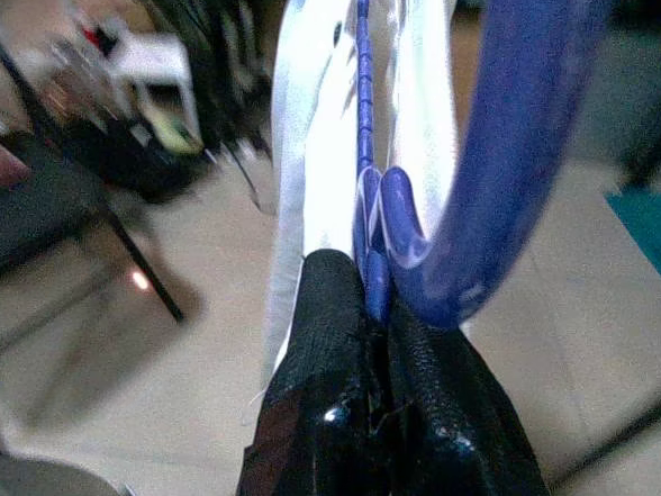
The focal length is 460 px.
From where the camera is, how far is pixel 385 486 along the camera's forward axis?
64 millimetres

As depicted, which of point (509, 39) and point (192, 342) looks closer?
point (509, 39)

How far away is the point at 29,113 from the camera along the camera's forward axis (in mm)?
906

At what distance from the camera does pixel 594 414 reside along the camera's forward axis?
876 mm

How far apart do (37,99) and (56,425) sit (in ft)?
2.129

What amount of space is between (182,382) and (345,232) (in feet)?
3.039

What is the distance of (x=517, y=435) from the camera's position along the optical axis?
0.060m

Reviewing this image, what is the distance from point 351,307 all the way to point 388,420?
17 mm

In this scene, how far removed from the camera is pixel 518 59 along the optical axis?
6.2 cm

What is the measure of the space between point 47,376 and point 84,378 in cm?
8.1

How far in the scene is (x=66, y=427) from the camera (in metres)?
0.887

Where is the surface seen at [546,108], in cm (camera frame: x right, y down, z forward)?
(3.1, -2.0, 6.4)

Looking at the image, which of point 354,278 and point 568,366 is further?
point 568,366

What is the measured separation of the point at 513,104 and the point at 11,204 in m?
0.984

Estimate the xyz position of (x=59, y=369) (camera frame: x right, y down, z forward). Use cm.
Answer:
(-57.8, 25.8, 96.5)

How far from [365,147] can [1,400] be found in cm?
109.7

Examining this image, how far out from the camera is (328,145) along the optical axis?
0.464 ft

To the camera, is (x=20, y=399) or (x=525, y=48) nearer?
(x=525, y=48)

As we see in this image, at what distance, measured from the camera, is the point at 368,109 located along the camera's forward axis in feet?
0.462

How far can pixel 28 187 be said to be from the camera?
0.852 m

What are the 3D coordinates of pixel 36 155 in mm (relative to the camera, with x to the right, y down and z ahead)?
(-583, -183, 892)
